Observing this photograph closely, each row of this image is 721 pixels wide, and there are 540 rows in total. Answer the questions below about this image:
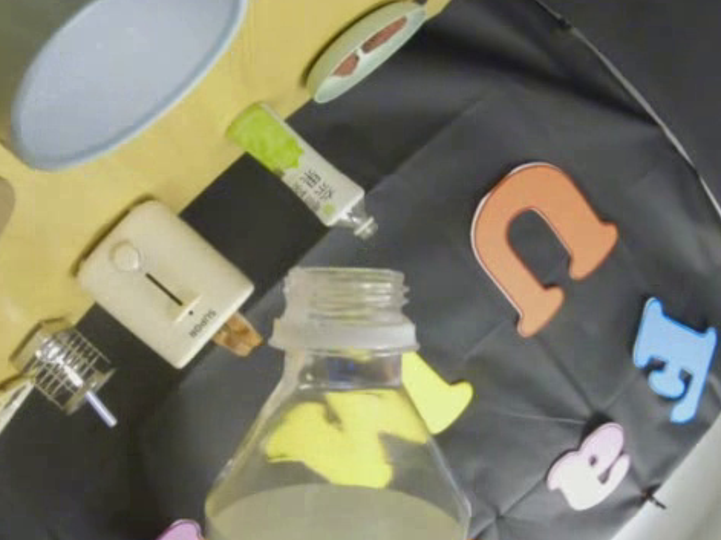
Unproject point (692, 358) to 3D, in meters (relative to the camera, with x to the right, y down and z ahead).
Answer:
(0.844, 0.217, 1.021)

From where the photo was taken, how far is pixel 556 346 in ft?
3.041

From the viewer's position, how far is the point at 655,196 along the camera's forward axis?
3.097 ft

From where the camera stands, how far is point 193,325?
0.495 metres

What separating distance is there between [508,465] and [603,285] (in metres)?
0.479

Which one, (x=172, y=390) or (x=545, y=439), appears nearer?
(x=172, y=390)

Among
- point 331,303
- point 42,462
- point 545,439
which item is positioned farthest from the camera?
point 545,439

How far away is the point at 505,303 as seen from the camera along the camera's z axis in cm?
89.3

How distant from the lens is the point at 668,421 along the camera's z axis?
1.025m

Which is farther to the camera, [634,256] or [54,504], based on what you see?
[634,256]

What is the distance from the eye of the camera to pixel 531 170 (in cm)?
87.4

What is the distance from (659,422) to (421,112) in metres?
0.996

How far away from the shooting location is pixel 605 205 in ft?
3.009

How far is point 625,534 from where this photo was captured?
1.050 metres

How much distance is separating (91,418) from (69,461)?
118 mm

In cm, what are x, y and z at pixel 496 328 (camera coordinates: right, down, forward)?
(25.5, 11.9, 89.4)

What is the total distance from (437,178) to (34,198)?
0.652 metres

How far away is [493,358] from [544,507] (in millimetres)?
465

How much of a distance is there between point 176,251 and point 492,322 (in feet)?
1.987

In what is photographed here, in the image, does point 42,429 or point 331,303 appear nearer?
point 331,303

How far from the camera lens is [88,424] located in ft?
2.406

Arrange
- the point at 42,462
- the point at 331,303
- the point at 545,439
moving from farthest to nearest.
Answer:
the point at 545,439, the point at 42,462, the point at 331,303

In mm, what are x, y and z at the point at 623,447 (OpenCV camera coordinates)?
(647, 463, 996)
